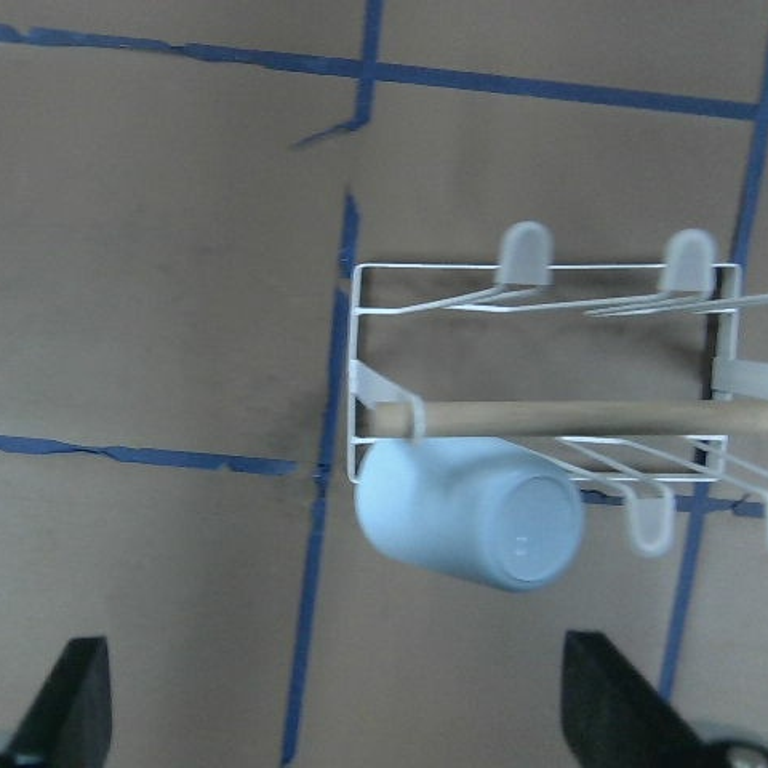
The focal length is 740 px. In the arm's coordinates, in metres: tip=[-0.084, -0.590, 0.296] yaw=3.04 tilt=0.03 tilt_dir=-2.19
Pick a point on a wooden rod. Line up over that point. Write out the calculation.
Wooden rod: at (562, 420)
Going straight down, the gripper lands at: (291, 447)
Error right in the image ≈ 0.097 m
Error up in the image ≈ 0.036 m
Image right, in the arm's axes = (cos(yaw), sin(yaw)) = (cos(3.04), sin(3.04)) = (-0.995, 0.101)
Image up, in the arm's axes = (-sin(yaw), cos(yaw)) = (-0.101, -0.995)
Move = error right * image right + error up * image up = 0.097 * (-0.995, 0.101) + 0.036 * (-0.101, -0.995) = (-0.100, -0.026) m
Target = tip + move = (-0.084, -0.590) + (-0.100, -0.026) = (-0.184, -0.616) m
Length of the move = sqrt((-0.100)^2 + (-0.026)^2) = 0.103 m
Already lined up (within 0.02 m)? 0.103 >= 0.02, so no
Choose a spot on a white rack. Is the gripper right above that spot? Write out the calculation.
White rack: at (528, 250)
Going straight down, the gripper lands at: (291, 447)
Error right in the image ≈ 0.091 m
Error up in the image ≈ 0.101 m
Image right, in the arm's axes = (cos(yaw), sin(yaw)) = (cos(3.04), sin(3.04)) = (-0.995, 0.101)
Image up, in the arm's axes = (-sin(yaw), cos(yaw)) = (-0.101, -0.995)
Move = error right * image right + error up * image up = 0.091 * (-0.995, 0.101) + 0.101 * (-0.101, -0.995) = (-0.101, -0.091) m
Target = tip + move = (-0.084, -0.590) + (-0.101, -0.091) = (-0.185, -0.681) m
Length of the move = sqrt((-0.101)^2 + (-0.091)^2) = 0.136 m
Lined up (within 0.02 m)? 0.136 >= 0.02, so no
